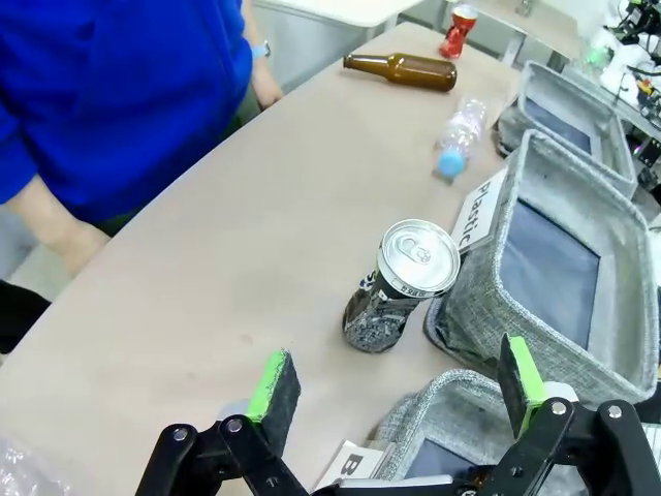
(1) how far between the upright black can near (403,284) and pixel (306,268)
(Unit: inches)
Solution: 6.2
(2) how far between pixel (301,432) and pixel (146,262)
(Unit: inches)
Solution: 8.5
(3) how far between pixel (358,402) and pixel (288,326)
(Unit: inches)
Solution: 3.6
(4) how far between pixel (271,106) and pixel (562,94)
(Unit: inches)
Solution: 22.6
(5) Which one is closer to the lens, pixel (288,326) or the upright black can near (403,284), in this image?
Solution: upright black can near (403,284)
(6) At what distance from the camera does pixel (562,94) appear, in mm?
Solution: 607
